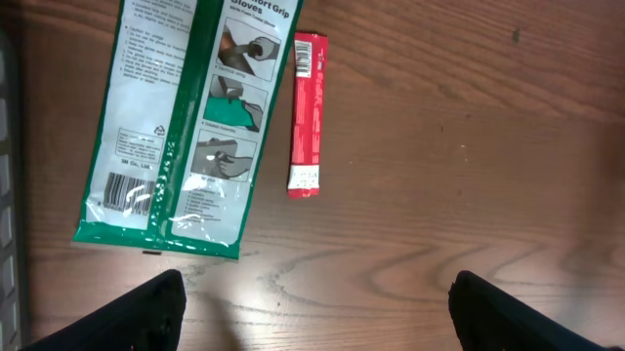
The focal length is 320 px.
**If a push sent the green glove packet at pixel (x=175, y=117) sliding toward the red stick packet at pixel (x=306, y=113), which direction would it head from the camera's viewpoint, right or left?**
Right

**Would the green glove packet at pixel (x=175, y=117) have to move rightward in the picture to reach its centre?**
Yes

